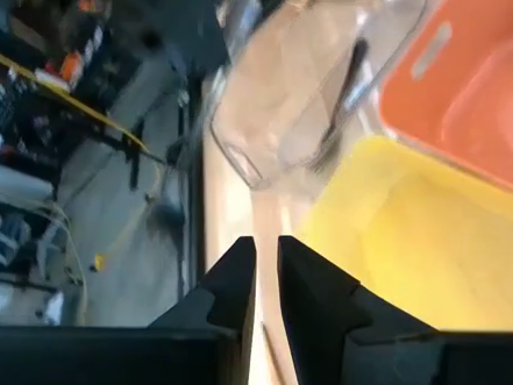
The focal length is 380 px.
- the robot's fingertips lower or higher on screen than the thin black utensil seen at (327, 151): lower
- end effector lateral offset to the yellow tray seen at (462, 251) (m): right: 0.17
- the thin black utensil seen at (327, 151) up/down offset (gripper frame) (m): down: 0.06
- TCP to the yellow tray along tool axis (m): 0.16
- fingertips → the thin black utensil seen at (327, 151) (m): 0.35
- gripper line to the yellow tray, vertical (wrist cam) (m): down: 0.09
